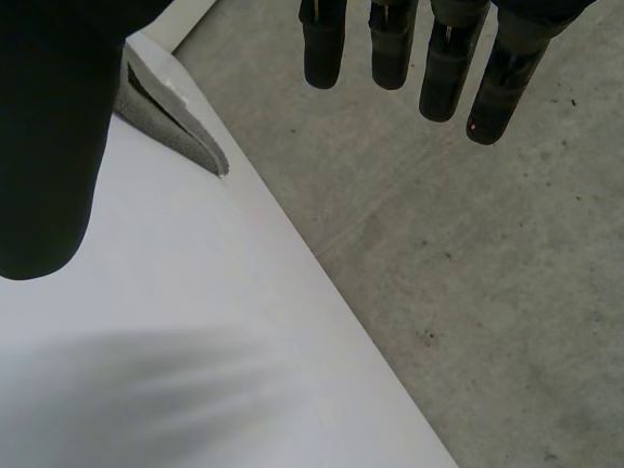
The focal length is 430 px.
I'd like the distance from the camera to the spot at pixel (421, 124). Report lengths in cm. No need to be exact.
The spot at pixel (421, 124) sits about 67 centimetres away.
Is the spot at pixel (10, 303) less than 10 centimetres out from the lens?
no
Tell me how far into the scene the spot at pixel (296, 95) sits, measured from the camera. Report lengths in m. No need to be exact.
It's about 0.78 metres away.
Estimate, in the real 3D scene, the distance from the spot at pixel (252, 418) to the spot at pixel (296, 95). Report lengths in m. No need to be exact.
They're about 0.61 metres apart.
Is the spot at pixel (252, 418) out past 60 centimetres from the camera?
no
